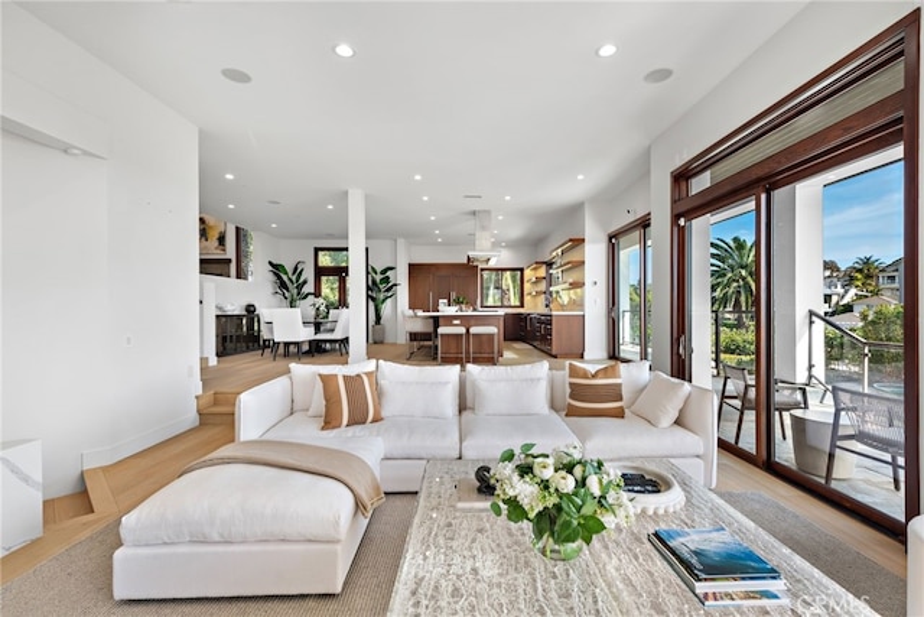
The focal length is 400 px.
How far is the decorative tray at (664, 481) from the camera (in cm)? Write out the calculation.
Endpoints: (614, 463), (683, 506)
Real span ≈ 35.2 cm
Span in the image = sqrt((683 - 614)^2 + (506 - 463)^2) = 81 px
Distance from the camera = focal length * real span / span in the image = 400 * 35.2 / 81 = 173.8 cm
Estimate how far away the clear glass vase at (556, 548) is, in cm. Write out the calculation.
Endpoints: (534, 544), (582, 551)
Real span ≈ 16.3 cm
Span in the image = sqrt((582 - 534)^2 + (551 - 544)^2) = 49 px
Distance from the camera = focal length * real span / span in the image = 400 * 16.3 / 49 = 133.1 cm
